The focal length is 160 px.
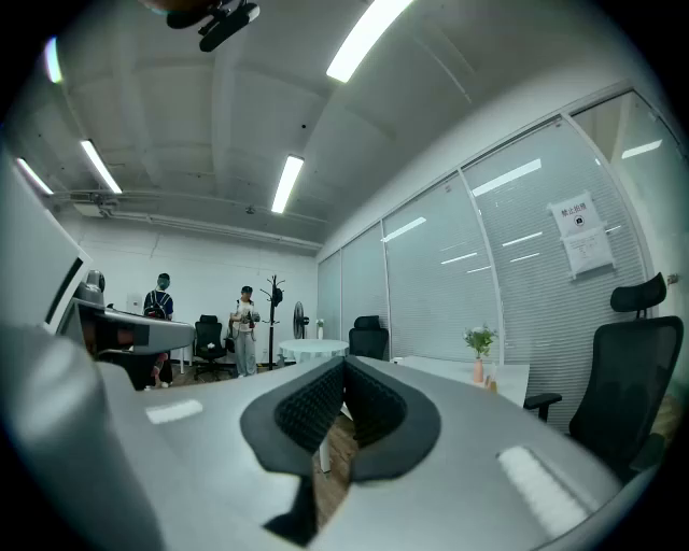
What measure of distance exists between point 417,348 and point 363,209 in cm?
213.1

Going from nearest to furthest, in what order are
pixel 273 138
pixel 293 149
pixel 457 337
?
1. pixel 457 337
2. pixel 273 138
3. pixel 293 149

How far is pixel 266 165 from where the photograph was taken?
99.76 inches

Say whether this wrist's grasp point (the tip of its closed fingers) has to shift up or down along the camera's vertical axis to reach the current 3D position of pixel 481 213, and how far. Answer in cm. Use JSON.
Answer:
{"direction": "up", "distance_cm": 55.6}

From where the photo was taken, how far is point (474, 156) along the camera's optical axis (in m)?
1.029

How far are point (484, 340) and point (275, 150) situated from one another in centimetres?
356.2

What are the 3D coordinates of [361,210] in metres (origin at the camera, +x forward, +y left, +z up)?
(2.567, -0.284, 1.075)

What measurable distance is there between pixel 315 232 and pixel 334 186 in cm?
137.4

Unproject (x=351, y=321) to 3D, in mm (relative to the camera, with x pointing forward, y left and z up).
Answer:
(2448, -116, -708)

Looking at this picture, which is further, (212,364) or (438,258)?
(212,364)

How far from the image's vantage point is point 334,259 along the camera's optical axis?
127.63 inches

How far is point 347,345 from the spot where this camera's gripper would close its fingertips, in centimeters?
222.5

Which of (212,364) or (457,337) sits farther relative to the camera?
(212,364)

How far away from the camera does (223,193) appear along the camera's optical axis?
3055 mm

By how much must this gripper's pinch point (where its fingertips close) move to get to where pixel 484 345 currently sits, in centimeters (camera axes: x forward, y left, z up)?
(59.4, -79.9, -34.4)

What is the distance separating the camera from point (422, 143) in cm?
156.0

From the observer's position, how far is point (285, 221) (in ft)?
12.368

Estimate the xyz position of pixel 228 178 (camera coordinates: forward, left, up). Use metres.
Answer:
(2.684, 2.413, 2.042)

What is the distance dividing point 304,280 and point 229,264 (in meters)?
1.726

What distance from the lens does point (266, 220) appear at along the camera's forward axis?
3554 mm

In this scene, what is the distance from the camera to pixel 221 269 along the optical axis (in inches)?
118.87

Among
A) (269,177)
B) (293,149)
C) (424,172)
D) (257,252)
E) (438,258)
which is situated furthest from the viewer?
(257,252)

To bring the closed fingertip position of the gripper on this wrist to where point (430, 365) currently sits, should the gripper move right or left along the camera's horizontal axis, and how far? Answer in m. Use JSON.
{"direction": "right", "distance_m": 0.680}

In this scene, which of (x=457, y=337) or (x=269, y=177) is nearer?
(x=457, y=337)

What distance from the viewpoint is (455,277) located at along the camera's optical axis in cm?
121.3

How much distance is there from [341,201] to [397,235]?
1886 millimetres

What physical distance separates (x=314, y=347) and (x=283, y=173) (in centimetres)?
231.7
